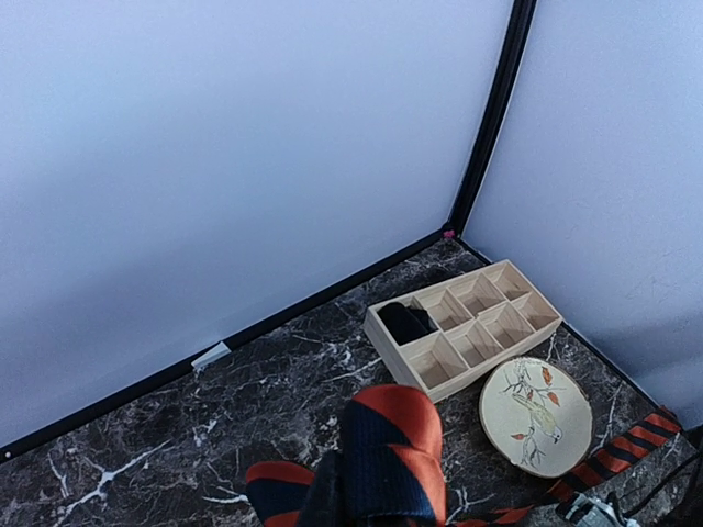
Along the viewing direction, how far away is the spot at (601,512)?

7.4 inches

What is the depth separation between the spot at (173,67) and the spot at (447,113), the farther of the two?

11.9 inches

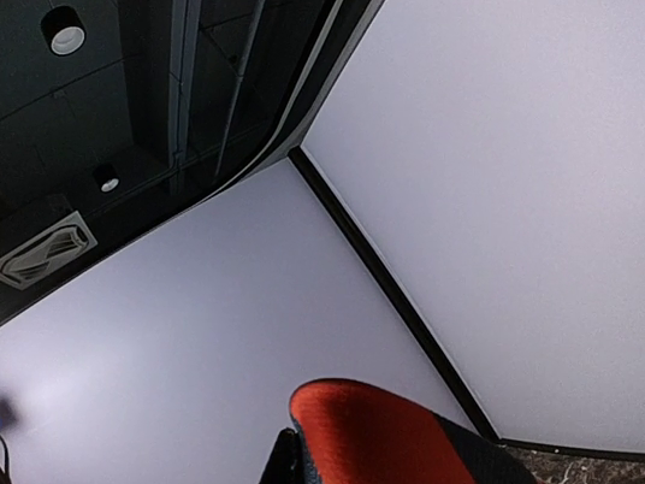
Along the viewing direction, how far away is the spot at (143,464)?

28.4 inches

What is the depth separation between the spot at (570,267) and the spot at (338,173), the farther of the two?

15.7 inches

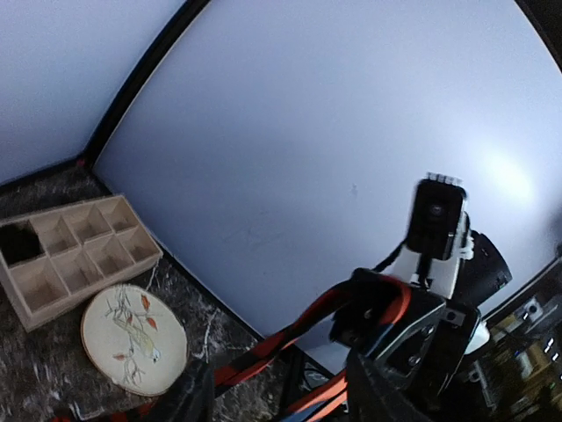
Along the viewing direction, how far away is the spot at (433,243)?

7.1 inches

